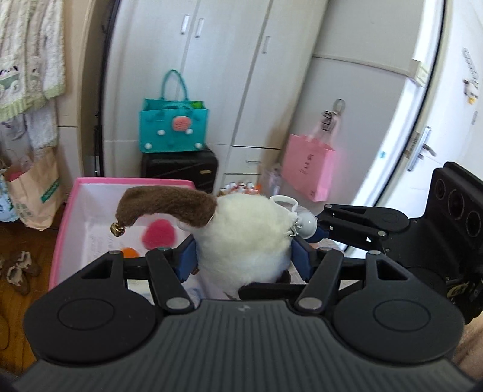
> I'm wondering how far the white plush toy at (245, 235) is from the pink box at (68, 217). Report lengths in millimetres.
approx. 267 millimetres
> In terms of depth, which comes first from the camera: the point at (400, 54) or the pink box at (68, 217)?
the pink box at (68, 217)
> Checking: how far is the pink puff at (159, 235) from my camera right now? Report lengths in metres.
approx. 0.365 metres
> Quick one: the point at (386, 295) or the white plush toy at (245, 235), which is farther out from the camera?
the white plush toy at (245, 235)
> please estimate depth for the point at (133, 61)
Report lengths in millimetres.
approx. 813 millimetres
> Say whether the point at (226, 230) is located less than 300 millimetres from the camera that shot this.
yes
